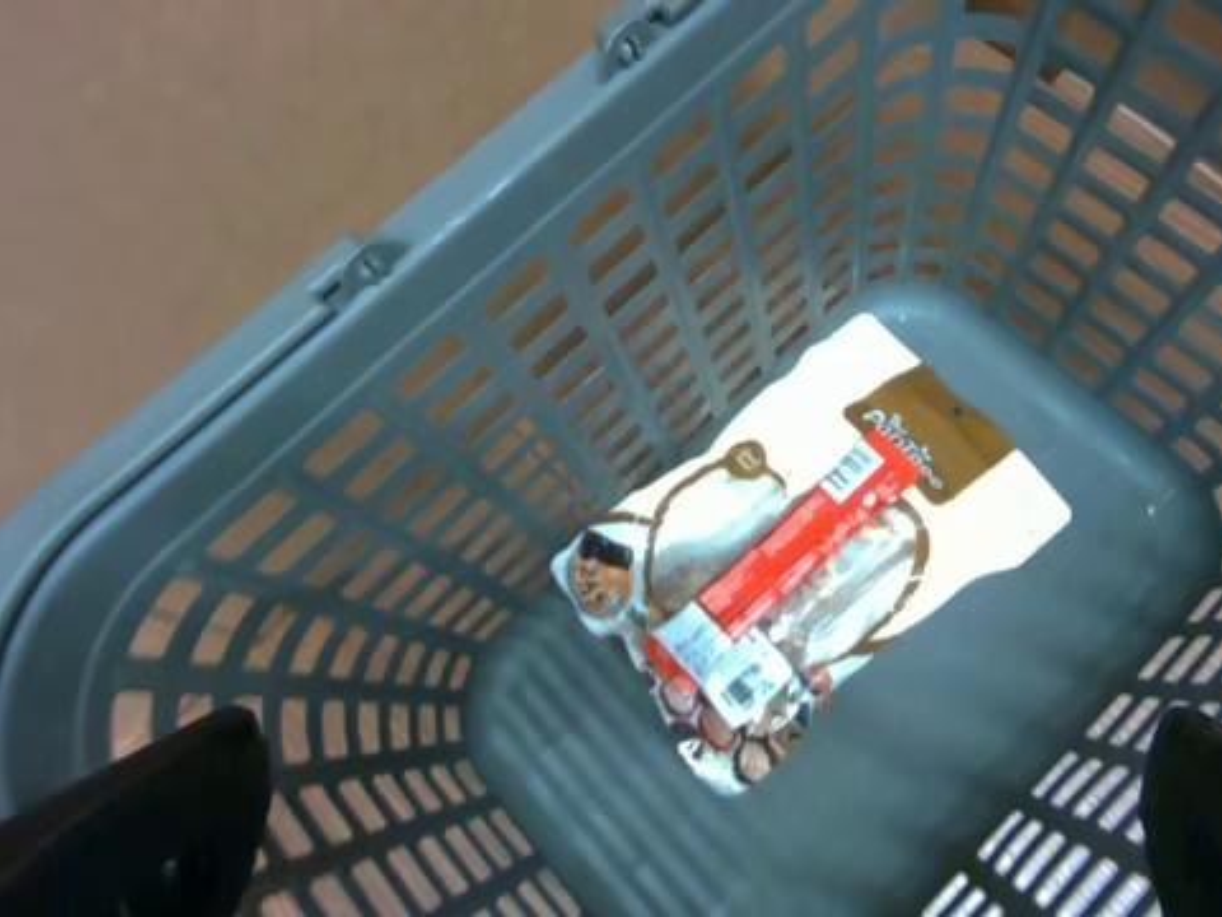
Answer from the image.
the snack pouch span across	5 in.
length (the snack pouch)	9 in.
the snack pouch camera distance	15 in.
